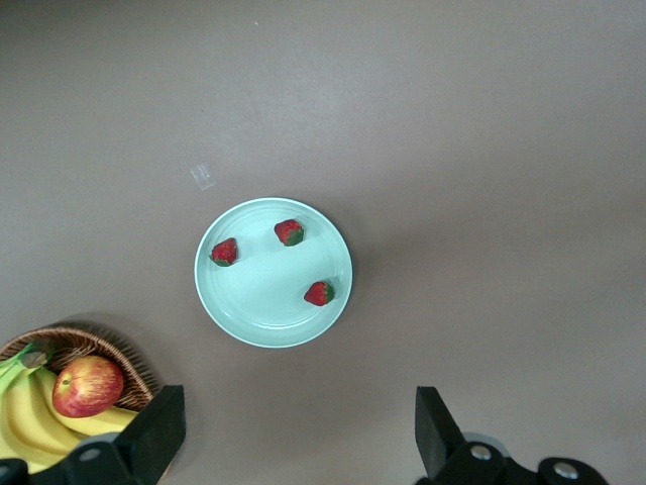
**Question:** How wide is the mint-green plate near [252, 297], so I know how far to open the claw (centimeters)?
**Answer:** 19.6cm

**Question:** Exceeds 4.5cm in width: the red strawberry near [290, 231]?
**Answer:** No

